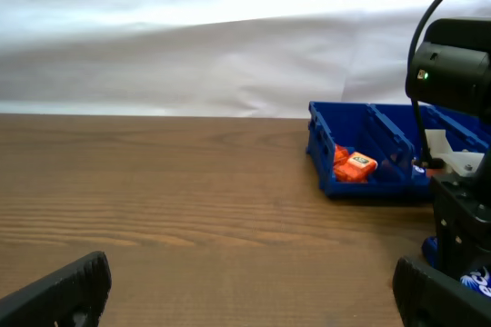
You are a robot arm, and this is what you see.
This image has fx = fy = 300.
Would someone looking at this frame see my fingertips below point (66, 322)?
no
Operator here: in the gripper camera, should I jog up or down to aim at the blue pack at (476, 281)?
down
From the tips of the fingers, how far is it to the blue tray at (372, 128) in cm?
approx. 41.0 cm
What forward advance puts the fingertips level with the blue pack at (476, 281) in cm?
approx. 12.5 cm
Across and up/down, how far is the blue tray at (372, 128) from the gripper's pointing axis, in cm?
16.9 cm right and 7.7 cm down
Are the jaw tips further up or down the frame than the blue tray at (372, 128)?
down
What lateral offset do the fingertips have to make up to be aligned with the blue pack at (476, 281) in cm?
19.4 cm right
